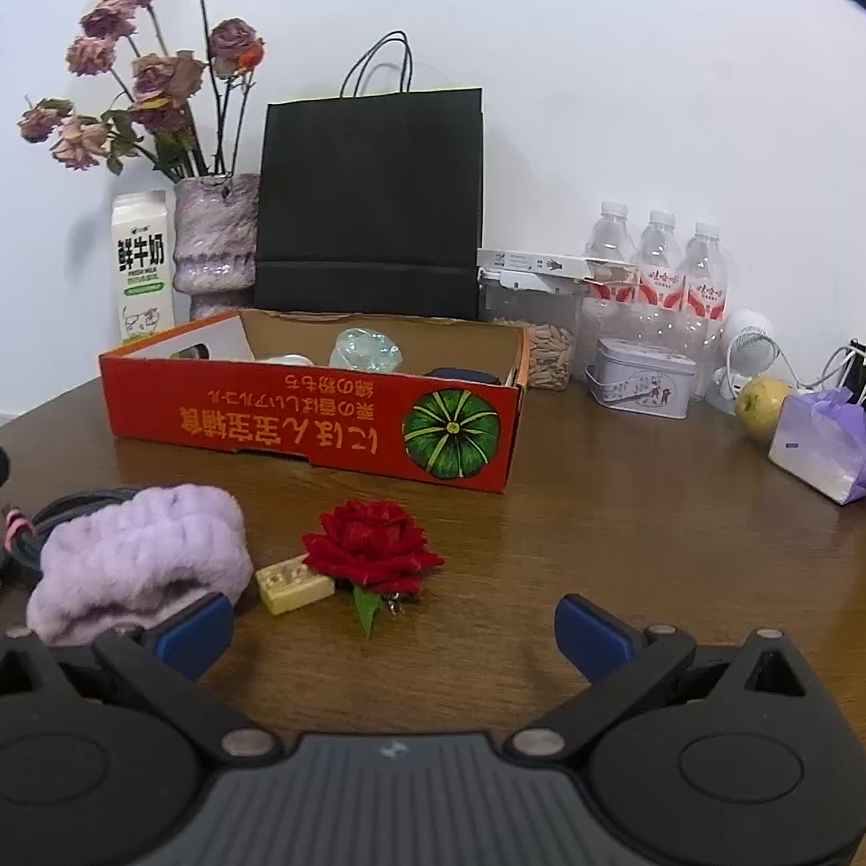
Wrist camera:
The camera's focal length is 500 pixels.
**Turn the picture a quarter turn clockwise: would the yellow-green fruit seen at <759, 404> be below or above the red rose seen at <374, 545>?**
below

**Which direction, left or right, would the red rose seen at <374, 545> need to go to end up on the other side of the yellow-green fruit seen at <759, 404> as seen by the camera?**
right

